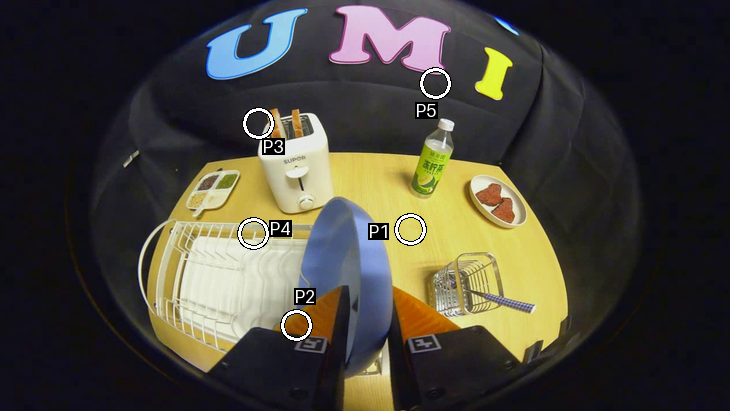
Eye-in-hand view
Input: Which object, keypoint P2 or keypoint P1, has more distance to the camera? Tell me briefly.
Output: That's keypoint P1.
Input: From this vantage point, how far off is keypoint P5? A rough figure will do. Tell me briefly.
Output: Keypoint P5 sits about 0.44 m away.
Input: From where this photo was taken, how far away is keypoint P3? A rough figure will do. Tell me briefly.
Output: Estimated at 0.47 m.
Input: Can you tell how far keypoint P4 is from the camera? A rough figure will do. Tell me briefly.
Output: Roughly 0.32 m.
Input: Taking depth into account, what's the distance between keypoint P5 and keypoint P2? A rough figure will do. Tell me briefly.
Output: 0.68 m
